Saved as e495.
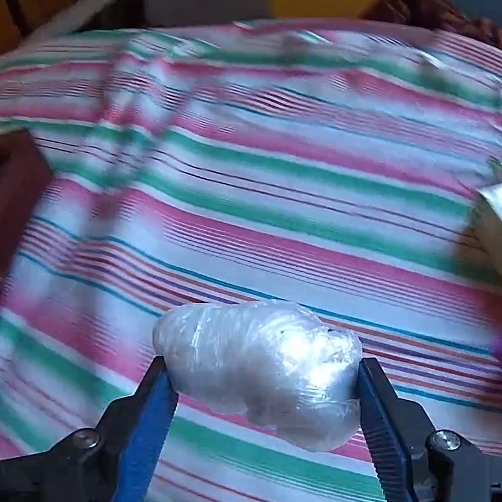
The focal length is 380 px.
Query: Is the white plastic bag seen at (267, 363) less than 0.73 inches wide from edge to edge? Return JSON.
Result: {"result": false}
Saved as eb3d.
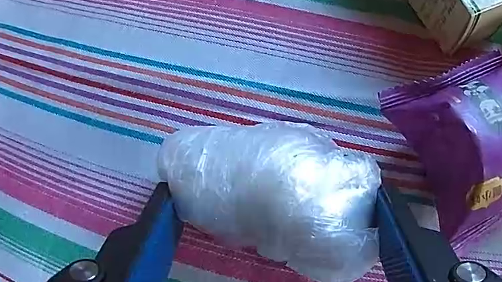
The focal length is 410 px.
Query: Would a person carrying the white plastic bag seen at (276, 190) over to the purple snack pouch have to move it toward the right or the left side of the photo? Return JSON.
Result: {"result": "right"}
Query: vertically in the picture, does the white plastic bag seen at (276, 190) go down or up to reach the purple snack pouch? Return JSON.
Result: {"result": "up"}
